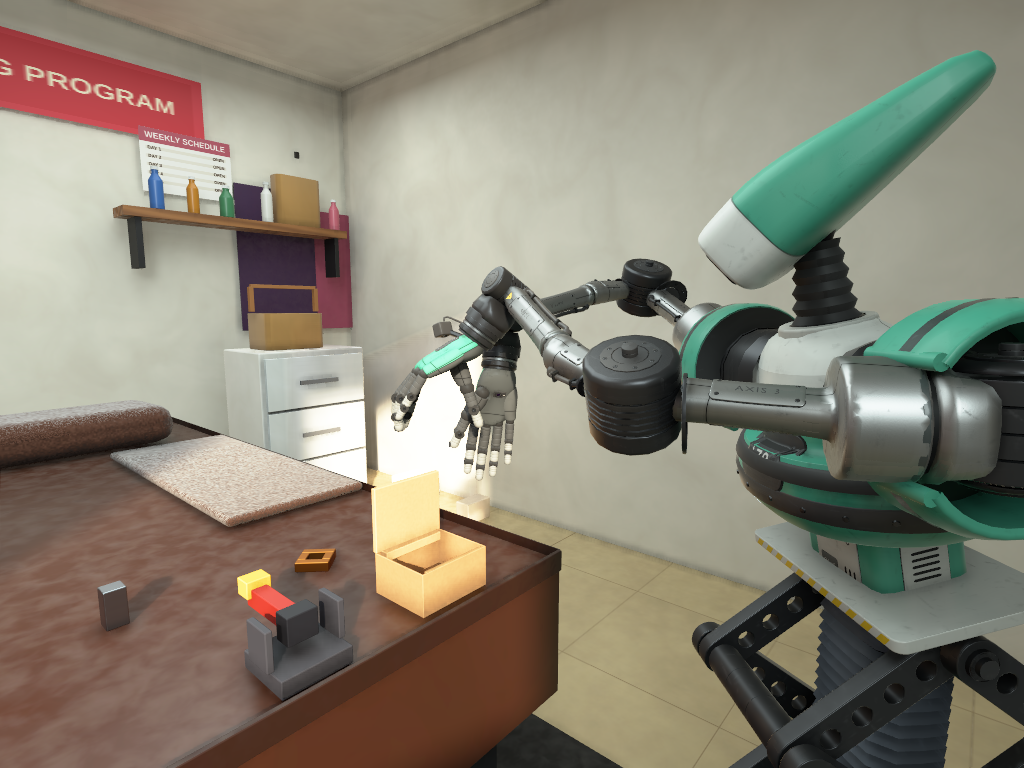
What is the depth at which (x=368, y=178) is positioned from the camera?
382.4cm

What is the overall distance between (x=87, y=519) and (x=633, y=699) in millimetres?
1553

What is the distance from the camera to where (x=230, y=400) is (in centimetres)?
328.3

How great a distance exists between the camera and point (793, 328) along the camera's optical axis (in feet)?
2.09

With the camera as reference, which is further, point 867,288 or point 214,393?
point 214,393

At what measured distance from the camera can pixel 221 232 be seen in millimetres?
3401

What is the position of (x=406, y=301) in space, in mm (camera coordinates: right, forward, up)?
(-700, 3695, 547)

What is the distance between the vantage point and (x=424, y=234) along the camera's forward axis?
351.4 cm

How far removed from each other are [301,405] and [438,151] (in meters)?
1.71

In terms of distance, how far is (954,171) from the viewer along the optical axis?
71.81 inches

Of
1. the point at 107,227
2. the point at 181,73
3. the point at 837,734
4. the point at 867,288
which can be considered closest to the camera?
the point at 837,734

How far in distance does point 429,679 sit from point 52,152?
10.880 ft

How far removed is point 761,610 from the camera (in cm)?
78.0

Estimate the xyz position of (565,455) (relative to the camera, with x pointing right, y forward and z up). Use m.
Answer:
(0.286, 2.973, -0.382)

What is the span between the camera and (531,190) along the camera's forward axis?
293.9cm

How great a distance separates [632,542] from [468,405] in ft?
7.07

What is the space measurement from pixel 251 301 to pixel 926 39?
3212 millimetres

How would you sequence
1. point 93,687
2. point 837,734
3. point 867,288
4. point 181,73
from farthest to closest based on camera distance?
point 181,73
point 867,288
point 93,687
point 837,734

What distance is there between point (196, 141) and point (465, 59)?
1.63m

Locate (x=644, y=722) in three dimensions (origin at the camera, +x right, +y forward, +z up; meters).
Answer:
(0.384, 1.615, -0.981)

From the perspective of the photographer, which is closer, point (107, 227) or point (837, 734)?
point (837, 734)

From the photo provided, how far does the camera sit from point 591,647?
1971 millimetres

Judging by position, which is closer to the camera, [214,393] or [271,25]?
[271,25]
